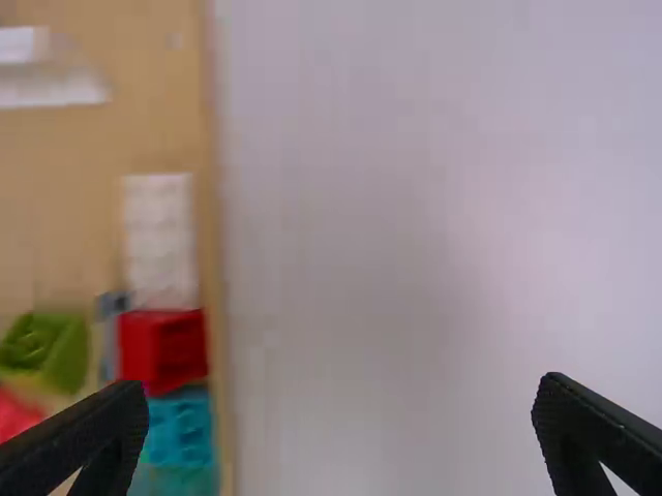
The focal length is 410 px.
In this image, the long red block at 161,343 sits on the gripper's left.
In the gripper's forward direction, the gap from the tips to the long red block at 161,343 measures 6.7 cm.
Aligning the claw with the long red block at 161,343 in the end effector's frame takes 7.6 cm to the left and 3.8 cm down.
